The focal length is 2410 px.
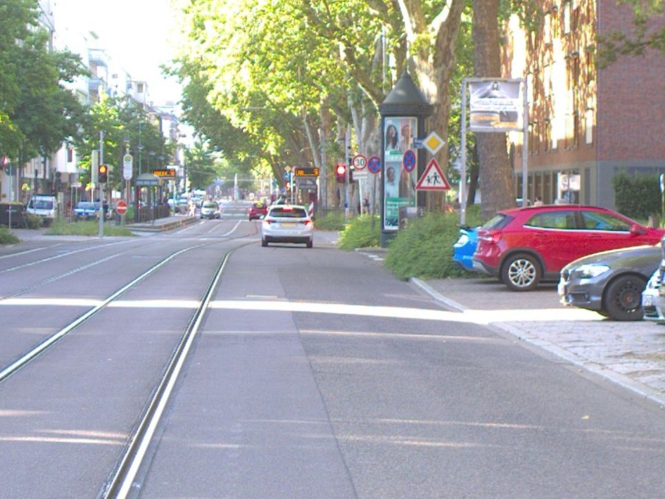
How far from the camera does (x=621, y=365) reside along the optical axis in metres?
23.8

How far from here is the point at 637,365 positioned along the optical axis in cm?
2341

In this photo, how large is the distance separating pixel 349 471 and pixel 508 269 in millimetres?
29046

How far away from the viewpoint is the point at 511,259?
139ft

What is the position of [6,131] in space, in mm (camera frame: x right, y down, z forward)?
(-10687, -3857, 78915)

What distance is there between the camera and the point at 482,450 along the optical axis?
15.2m

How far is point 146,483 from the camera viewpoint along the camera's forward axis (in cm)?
1325

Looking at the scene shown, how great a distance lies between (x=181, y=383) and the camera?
2024cm

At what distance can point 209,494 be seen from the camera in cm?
1264

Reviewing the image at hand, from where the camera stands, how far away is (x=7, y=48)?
248 feet

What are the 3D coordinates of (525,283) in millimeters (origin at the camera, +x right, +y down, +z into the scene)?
(3379, 585, 42348)

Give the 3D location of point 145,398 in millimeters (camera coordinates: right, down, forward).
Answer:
(-1445, 1142, 18564)

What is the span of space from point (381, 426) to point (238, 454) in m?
2.04

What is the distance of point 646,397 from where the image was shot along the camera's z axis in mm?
20266
